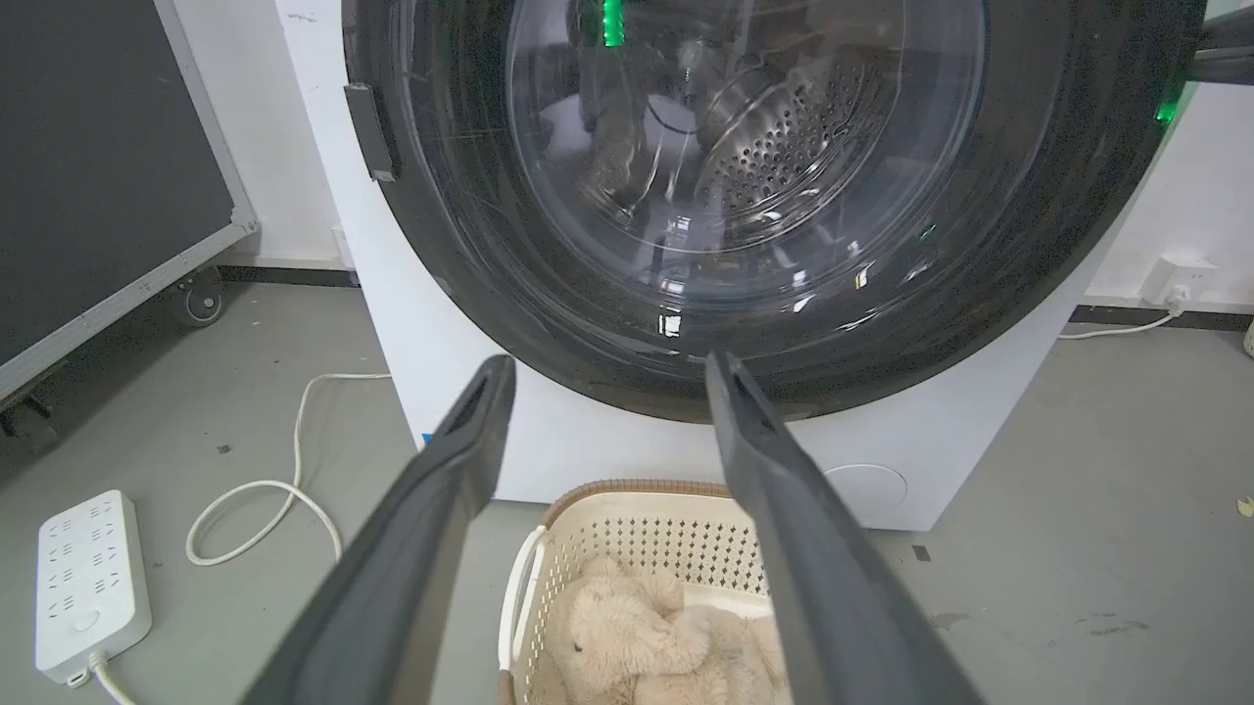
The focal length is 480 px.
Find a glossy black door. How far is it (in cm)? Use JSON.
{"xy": [470, 246], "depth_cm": 35.5}
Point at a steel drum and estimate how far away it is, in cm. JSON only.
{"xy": [784, 138], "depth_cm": 36.3}
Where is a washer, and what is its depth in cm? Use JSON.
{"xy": [588, 451], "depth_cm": 52.1}
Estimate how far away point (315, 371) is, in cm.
86.0
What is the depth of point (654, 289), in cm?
41.9
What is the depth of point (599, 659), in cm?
38.1
